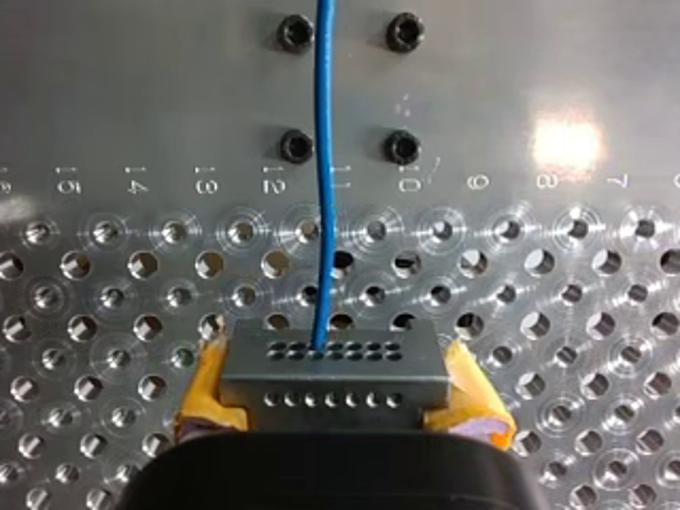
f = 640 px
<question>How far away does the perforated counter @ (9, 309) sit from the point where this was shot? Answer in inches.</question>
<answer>7.7</answer>
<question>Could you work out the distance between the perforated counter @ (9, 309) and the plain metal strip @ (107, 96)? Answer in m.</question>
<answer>0.072</answer>
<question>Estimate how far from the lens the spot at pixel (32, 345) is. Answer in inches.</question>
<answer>7.8</answer>
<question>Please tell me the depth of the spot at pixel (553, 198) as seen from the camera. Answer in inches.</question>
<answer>7.6</answer>
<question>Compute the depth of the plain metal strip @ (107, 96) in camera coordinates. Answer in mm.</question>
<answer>182</answer>
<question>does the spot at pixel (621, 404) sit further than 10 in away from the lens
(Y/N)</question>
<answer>N</answer>
